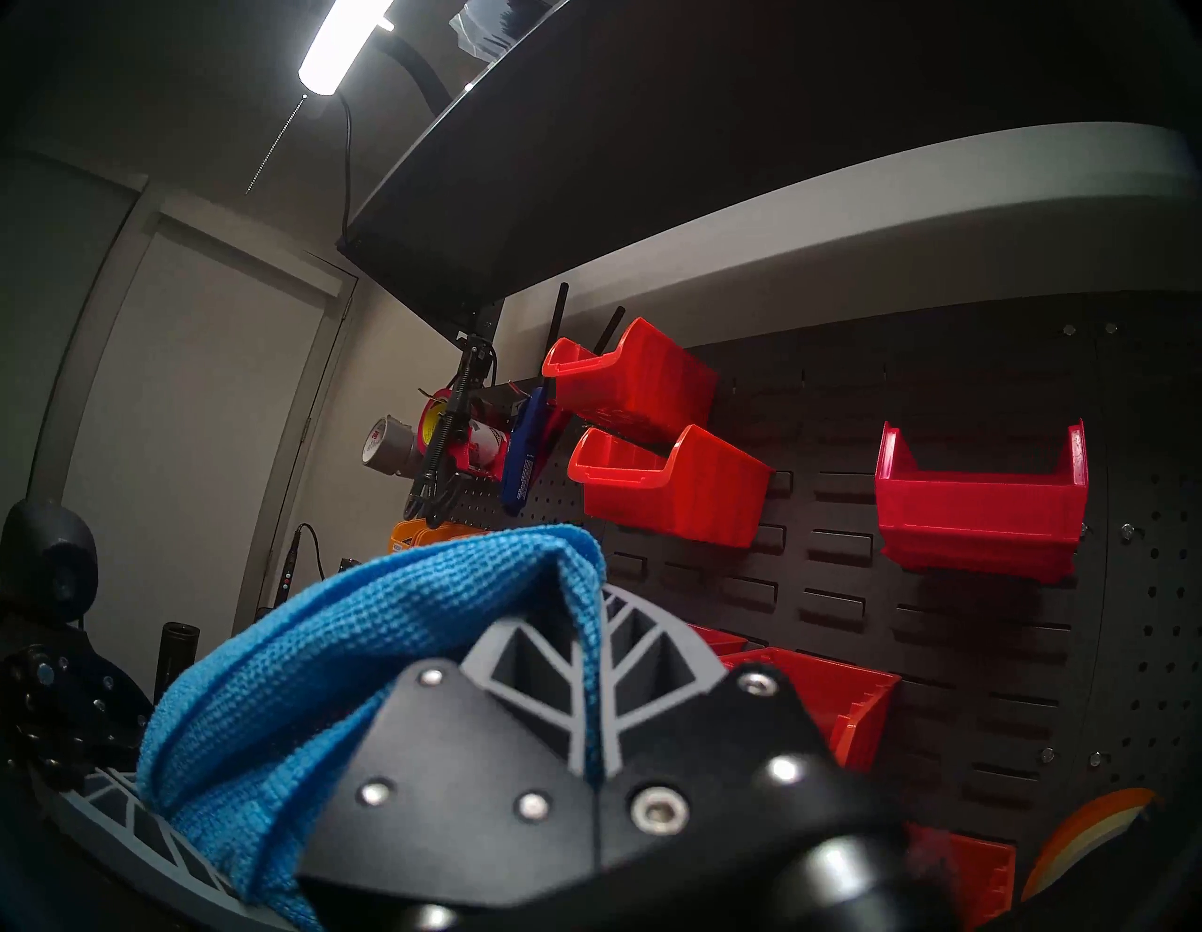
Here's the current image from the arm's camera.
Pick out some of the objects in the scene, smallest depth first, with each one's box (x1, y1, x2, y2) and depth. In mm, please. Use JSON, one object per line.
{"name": "red plastic bin", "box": [875, 422, 1088, 583], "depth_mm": 178}
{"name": "red plastic bin", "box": [721, 648, 901, 772], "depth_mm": 310}
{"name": "red plastic bin", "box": [568, 424, 773, 548], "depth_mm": 336}
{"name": "red plastic bin", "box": [689, 624, 748, 656], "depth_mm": 372}
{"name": "clear plastic bag", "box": [449, 0, 554, 62], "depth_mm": 385}
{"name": "red plastic bin", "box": [542, 318, 718, 443], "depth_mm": 406}
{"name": "blue tool", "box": [500, 282, 569, 516], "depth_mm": 514}
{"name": "black cylinder", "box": [154, 622, 200, 704], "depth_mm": 587}

